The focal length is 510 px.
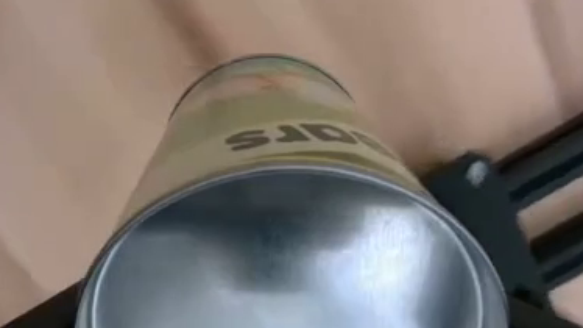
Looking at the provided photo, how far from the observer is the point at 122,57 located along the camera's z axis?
0.230 m

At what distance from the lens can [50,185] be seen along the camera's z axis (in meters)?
0.238

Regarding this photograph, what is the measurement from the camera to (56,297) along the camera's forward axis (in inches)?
3.25

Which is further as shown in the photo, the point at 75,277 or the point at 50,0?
the point at 75,277

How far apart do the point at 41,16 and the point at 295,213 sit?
196 mm

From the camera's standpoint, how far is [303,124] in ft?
0.289

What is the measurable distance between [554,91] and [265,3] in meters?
0.161

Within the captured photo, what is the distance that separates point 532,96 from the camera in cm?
28.5

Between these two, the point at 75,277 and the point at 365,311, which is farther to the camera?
the point at 75,277

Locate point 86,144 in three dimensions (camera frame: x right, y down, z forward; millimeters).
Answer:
(-100, -10, 237)

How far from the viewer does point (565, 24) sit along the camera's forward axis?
27.7cm

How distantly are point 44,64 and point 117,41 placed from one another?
0.035 m

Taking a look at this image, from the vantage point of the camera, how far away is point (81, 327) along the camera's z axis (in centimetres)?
7.3

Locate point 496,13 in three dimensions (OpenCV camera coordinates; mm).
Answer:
(99, -73, 267)

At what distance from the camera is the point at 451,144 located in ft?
0.923

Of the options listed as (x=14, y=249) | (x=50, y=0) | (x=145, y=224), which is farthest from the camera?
(x=14, y=249)
